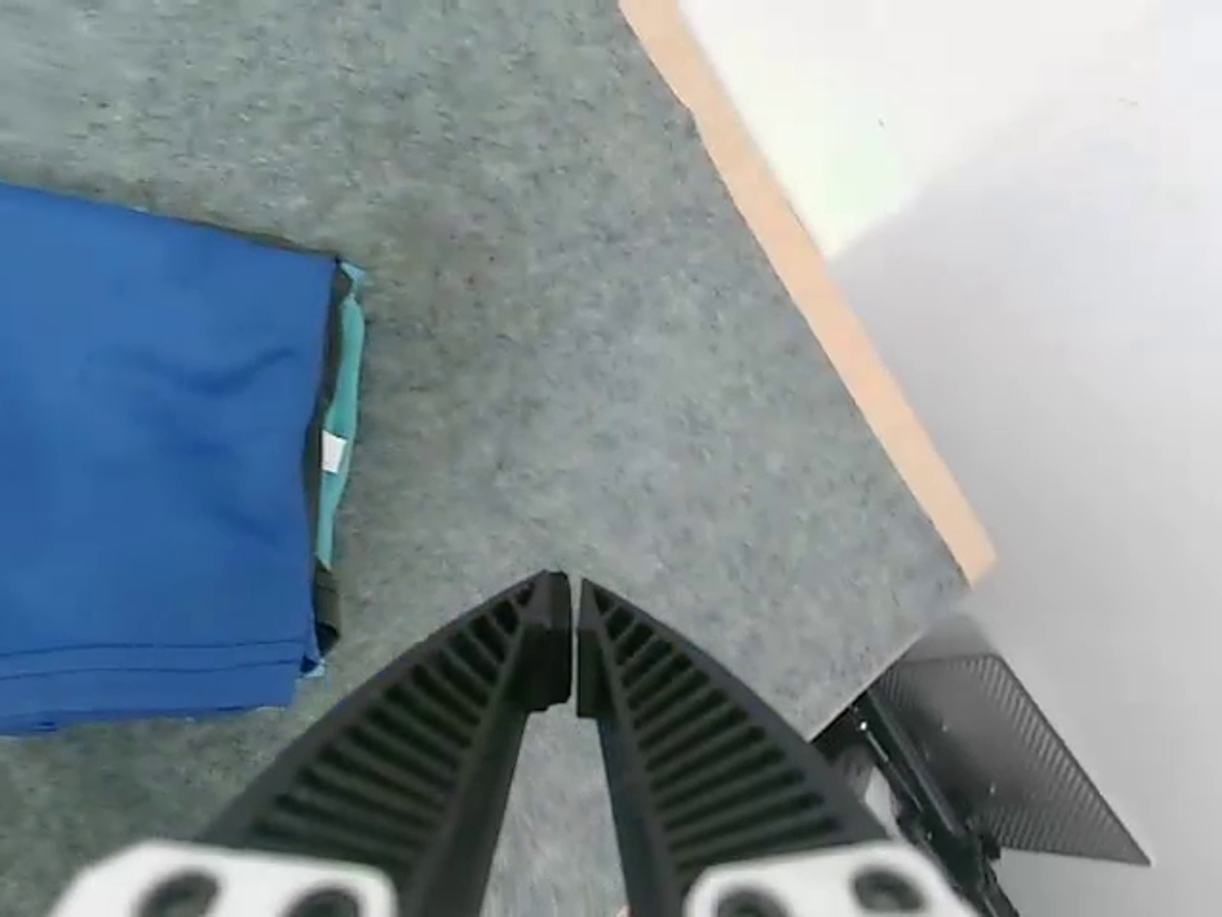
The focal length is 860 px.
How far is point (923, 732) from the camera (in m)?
1.06
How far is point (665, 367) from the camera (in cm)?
41.6
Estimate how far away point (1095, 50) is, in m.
0.38
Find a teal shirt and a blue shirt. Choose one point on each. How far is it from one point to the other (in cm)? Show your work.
Teal shirt: pixel (338, 449), depth ≈ 31.5 cm
Blue shirt: pixel (144, 457), depth ≈ 26.0 cm
Offset in the image plane ≈ 4.0 cm
Depth offset = 31.5 - 26.0 = 5.5 cm
Straight-line distance = √(offset in the image plane² + depth offset²) = √(4.0² + 5.5²) = 6.8 cm
